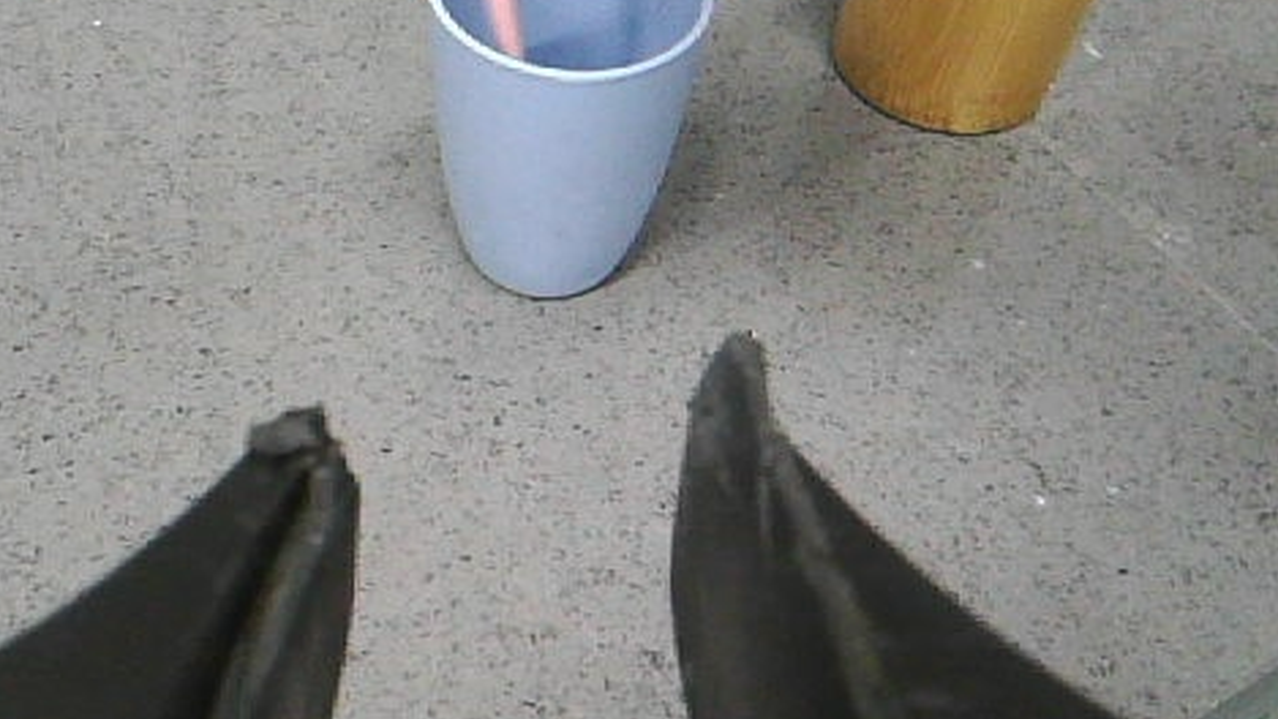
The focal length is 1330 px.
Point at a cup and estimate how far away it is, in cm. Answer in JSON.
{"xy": [559, 134], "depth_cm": 35.2}
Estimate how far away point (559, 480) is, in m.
0.378
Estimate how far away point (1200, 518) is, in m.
0.383
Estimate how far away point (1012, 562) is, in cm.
36.9
